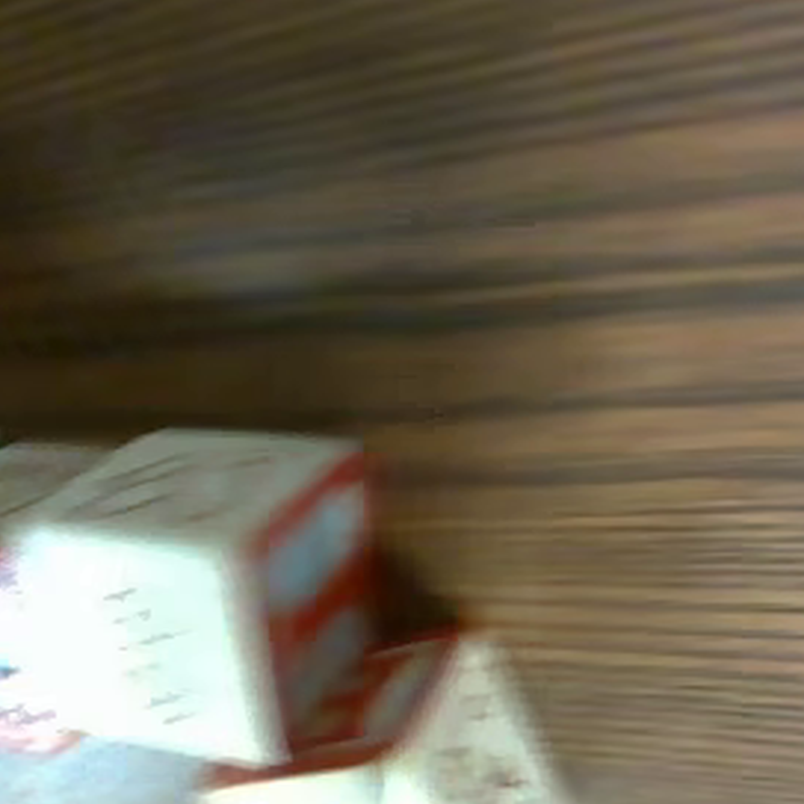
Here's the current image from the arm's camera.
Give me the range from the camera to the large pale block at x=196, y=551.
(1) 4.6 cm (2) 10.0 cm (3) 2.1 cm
(2) 10.0 cm

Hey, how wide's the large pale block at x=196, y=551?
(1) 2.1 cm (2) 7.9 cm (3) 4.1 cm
(3) 4.1 cm

